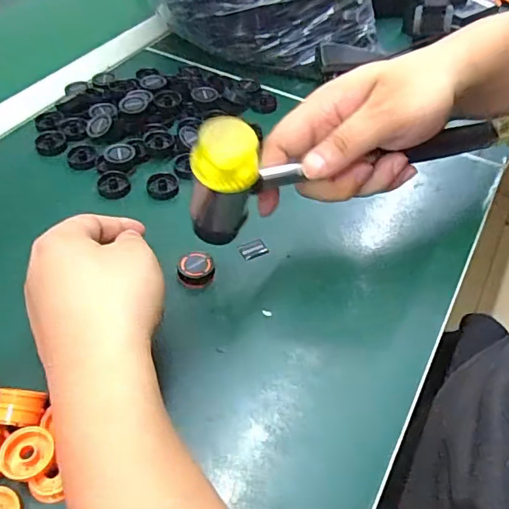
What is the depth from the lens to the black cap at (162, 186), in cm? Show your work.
Opposite edges: (146, 186), (179, 186)
Real size across the view ≈ 2.6 cm
Size in pixels = 179 - 146 = 33 px
Focal length ≈ 510 px
Distance = focal length × real size / size in pixels = 510 × 2.6 / 33 = 40.2 cm
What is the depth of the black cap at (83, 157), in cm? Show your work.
Opposite edges: (66, 157), (97, 157)
Real size across the view ≈ 2.6 cm
Size in pixels = 97 - 66 = 31 px
Distance = focal length × real size / size in pixels = 510 × 2.6 / 31 = 42.8 cm
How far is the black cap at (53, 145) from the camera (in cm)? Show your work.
Opposite edges: (34, 143), (67, 143)
Real size across the view ≈ 2.8 cm
Size in pixels = 67 - 34 = 33 px
Distance = focal length × real size / size in pixels = 510 × 2.8 / 33 = 43.3 cm
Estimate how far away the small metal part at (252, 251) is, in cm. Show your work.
Opposite edges: (241, 256), (265, 245)
Real size across the view ≈ 2.0 cm
Size in pixels = √((265 - 241)² + (256 - 245)²) = 26 px
Distance = focal length × real size / size in pixels = 510 × 2.0 / 26 = 39.2 cm
